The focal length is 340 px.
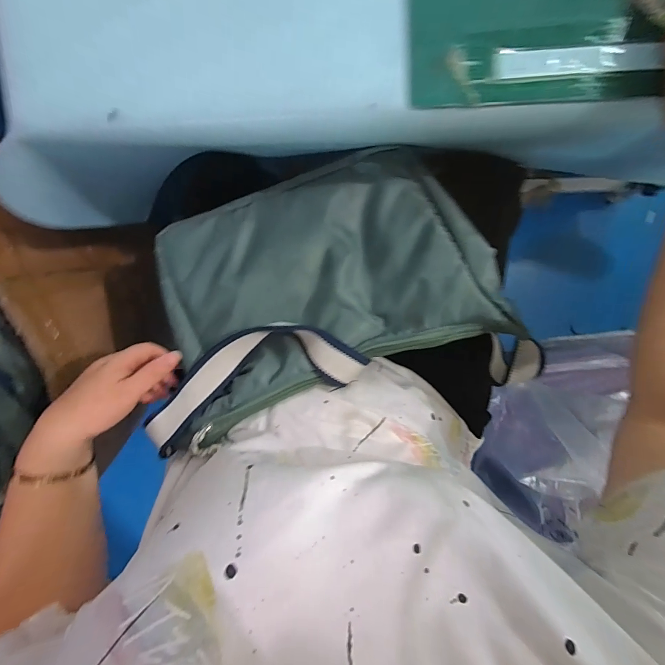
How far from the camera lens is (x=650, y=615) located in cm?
18.8

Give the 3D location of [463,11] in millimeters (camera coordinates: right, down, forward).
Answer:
(103, -252, 268)

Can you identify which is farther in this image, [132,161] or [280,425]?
[132,161]

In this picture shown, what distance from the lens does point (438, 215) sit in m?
0.371

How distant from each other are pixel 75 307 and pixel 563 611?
66.0 centimetres

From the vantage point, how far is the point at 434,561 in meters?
0.217

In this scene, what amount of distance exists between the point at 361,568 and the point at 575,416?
573mm

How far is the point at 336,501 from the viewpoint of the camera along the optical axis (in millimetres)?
238

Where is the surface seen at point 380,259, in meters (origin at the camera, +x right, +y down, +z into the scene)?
(0.053, -0.082, 0.380)

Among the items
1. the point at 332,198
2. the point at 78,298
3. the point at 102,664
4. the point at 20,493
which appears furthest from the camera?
the point at 78,298

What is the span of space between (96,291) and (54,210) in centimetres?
21.0

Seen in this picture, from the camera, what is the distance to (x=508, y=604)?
19.5cm

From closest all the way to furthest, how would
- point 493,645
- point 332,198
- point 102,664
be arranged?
1. point 102,664
2. point 493,645
3. point 332,198

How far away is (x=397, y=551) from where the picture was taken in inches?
8.77

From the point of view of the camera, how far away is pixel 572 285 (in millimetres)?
1044

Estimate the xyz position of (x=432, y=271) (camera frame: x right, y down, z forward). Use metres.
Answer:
(0.105, -0.063, 0.356)

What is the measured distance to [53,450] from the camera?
0.296 meters

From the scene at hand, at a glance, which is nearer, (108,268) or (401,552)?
(401,552)

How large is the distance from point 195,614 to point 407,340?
10.80 inches

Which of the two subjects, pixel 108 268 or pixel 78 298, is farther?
pixel 108 268

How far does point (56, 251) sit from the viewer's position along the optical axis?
534 millimetres

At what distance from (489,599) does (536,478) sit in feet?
1.691

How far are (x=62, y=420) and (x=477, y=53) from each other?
1.529ft
